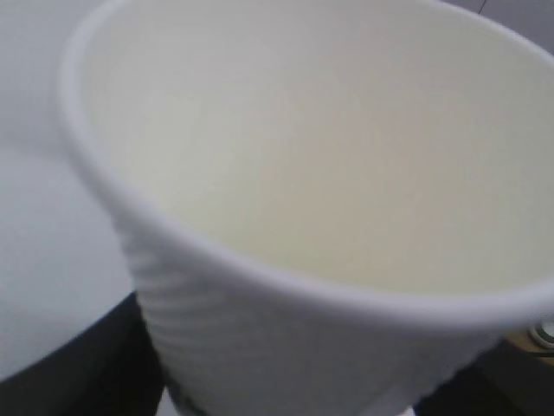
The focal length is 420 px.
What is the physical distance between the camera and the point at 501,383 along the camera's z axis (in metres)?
0.07

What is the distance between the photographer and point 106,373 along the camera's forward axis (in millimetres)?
72

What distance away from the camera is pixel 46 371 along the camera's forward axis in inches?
2.70

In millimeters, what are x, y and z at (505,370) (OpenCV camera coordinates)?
(38, 29, 71)

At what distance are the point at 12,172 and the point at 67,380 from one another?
0.638ft

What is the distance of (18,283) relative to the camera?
18.0 centimetres

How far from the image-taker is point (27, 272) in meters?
0.18

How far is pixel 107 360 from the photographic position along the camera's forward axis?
0.240 ft

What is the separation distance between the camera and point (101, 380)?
0.07 meters

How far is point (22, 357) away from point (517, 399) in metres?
0.17

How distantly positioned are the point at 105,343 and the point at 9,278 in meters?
0.13

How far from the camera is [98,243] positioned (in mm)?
205

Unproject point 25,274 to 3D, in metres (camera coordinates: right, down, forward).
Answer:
(-0.108, 0.034, 0.184)

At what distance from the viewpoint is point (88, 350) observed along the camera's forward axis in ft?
0.24

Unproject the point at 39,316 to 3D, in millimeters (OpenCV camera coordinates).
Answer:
(-95, 49, 172)

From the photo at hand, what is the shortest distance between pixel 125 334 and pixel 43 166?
0.621 feet

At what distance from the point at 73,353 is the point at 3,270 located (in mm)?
137
